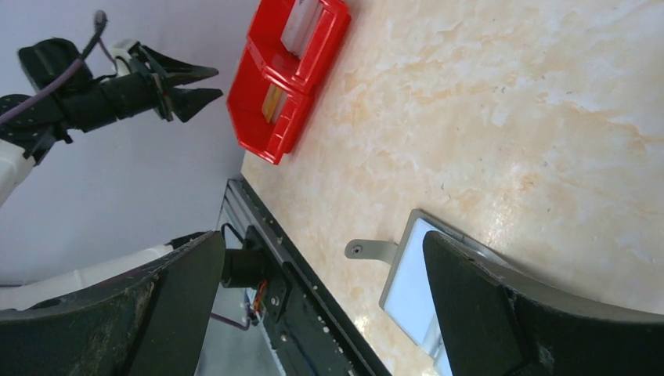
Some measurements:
Input: Determine whether the point at (424,111) is positioned farther from the camera than the point at (551,86). Write 1 for yes and 0 for no.
Output: 1
Input: What distance separates the point at (597,163) from the camera? Give it in centimeters. Round it.
Output: Roughly 20 cm from the viewpoint.
Input: Am I right that the point at (148,354) is closer to the camera than the point at (570,169), or not? Write 1 for yes and 0 for no.
Output: 1
Input: Checking: how far is the point at (612,24) from my camera right now? Give it in centimeters. Round it.
Output: Its depth is about 20 cm.
Input: I'm wondering how far the point at (551,86) is from the point at (570,169). Give it in centimeters. Round it.
Output: Just about 6 cm.
Input: How far does the point at (575,42) lie from the point of view of this shot? Give it in centimeters. Round it.
Output: Maybe 22 cm.
Input: I'm wondering how far the point at (575,42) is from the point at (612,24). Give it in centimeters. Round it.
Output: Around 2 cm.
